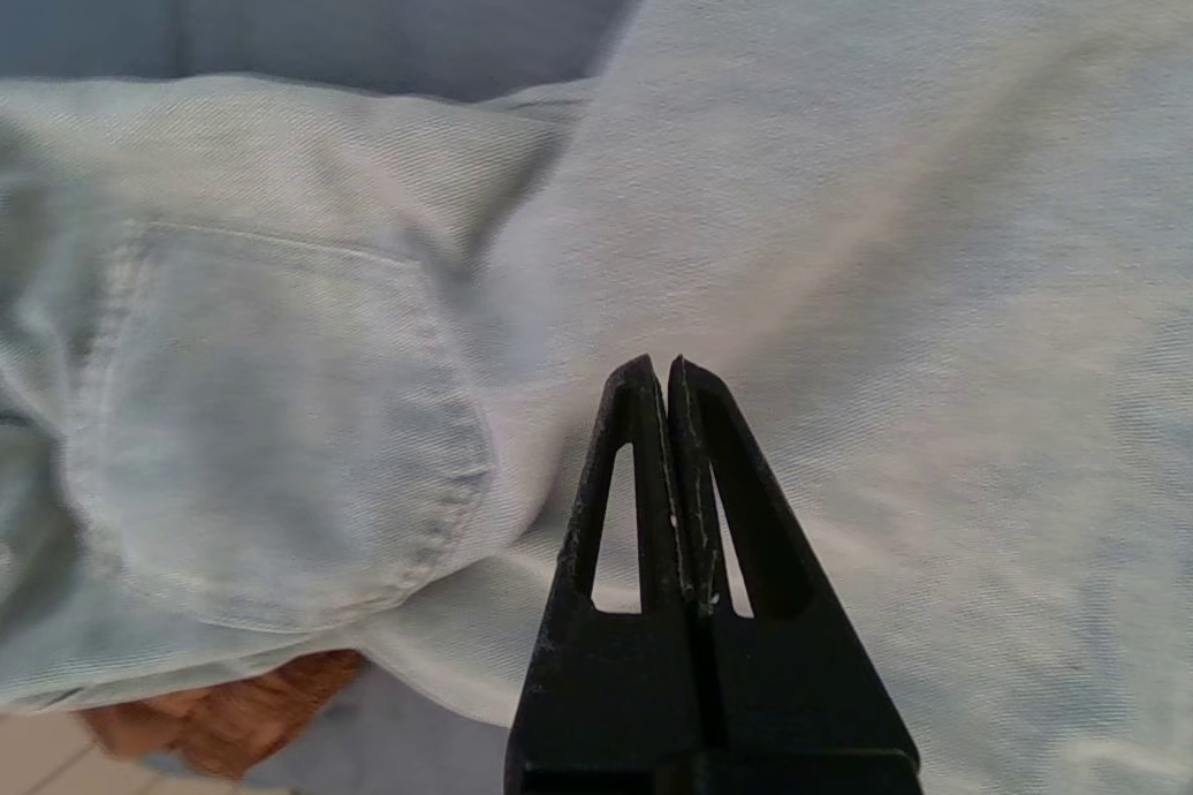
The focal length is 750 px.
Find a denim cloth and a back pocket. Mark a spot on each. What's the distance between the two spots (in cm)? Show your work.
Denim cloth: pixel (397, 257), depth ≈ 22.5 cm
Back pocket: pixel (280, 447), depth ≈ 23.8 cm
Gap across the image ≈ 7.2 cm
Depth gap = 23.8 - 22.5 = 1.3 cm
Straight-line distance = sqrt(gap across the image^2 + depth gap^2) = sqrt(7.2^2 + 1.3^2) = 7.3 cm
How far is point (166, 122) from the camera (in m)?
0.227
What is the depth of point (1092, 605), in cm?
20.8
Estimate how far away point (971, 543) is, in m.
0.214
